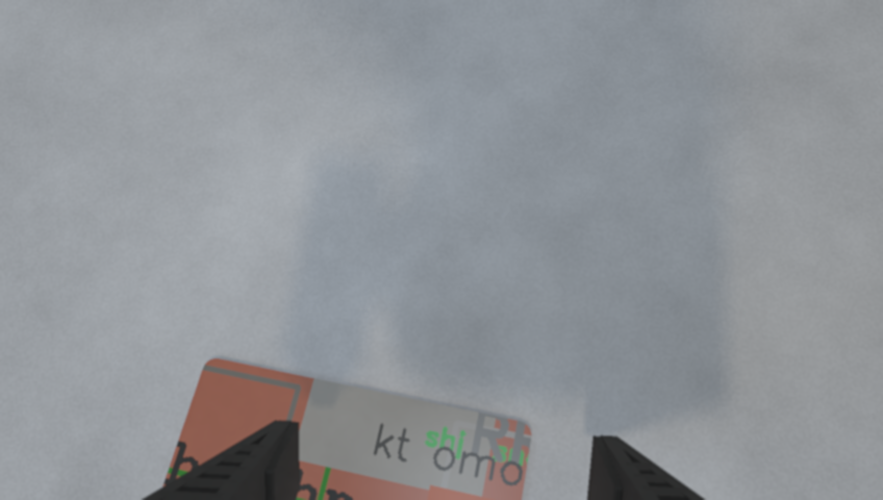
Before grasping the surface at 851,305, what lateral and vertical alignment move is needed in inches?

right: 4.0 inches, up: 1.0 inches

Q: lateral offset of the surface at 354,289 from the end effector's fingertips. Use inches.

left: 1.0 inches

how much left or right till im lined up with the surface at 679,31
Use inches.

right: 2.7 inches

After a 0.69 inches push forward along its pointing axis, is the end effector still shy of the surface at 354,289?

yes

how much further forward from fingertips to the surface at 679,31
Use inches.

3.3 inches

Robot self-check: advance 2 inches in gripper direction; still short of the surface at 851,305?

no

